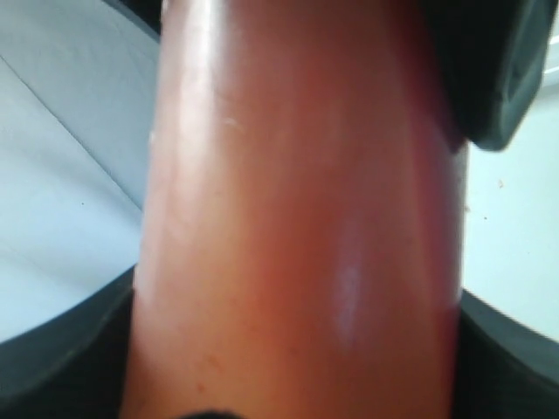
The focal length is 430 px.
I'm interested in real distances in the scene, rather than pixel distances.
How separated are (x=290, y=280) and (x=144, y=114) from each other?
88.9 centimetres

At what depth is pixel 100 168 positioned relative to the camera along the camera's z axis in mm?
832

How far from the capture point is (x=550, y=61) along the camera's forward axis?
18.6 centimetres

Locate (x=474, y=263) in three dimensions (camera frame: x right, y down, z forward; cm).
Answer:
(11.4, 4.2, 25.0)

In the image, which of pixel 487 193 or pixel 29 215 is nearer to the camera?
pixel 487 193

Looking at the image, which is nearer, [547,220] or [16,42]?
[547,220]

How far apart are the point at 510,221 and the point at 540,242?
0.017 metres

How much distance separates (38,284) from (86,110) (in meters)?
0.330

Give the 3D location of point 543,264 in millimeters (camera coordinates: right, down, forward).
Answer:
(134, 37, 219)

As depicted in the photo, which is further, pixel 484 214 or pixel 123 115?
pixel 123 115

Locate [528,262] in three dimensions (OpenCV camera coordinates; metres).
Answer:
(0.130, 0.037, 0.225)

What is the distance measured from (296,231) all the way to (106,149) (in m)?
0.852

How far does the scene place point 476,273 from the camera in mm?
251

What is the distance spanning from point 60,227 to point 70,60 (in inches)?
12.57

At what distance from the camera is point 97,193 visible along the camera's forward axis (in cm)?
82.1

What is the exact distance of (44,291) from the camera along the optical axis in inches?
29.70

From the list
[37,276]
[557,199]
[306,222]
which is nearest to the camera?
[306,222]

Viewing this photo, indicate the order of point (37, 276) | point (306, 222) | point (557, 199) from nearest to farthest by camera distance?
point (306, 222), point (557, 199), point (37, 276)

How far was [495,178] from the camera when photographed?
0.226 metres

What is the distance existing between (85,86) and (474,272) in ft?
2.633

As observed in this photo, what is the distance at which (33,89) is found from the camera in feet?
2.596

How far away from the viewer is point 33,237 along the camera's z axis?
75.6 centimetres

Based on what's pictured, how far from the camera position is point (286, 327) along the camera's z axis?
6.6cm
